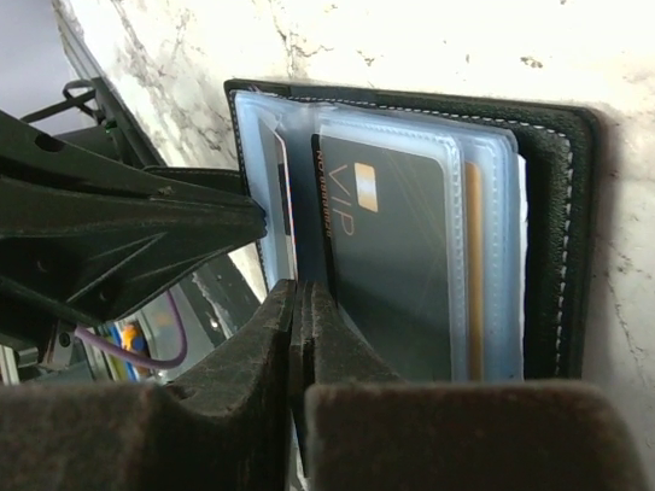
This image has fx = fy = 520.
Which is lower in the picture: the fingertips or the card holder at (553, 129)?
In the picture, the fingertips appear lower than the card holder at (553, 129).
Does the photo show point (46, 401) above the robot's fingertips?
No.
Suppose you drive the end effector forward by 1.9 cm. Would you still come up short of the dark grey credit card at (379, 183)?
No.
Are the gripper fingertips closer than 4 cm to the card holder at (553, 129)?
No.
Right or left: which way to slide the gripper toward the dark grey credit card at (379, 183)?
The answer is right.
